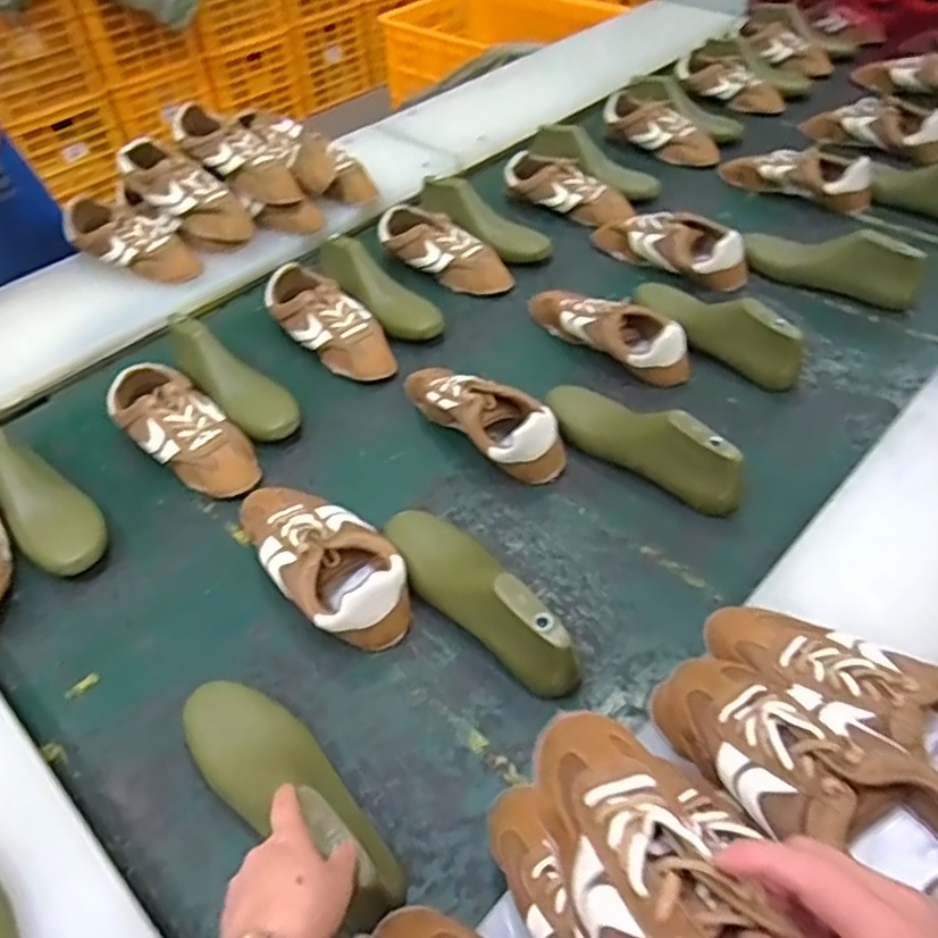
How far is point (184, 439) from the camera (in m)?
0.869
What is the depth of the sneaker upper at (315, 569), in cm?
77.3
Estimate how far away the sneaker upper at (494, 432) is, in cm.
89.3
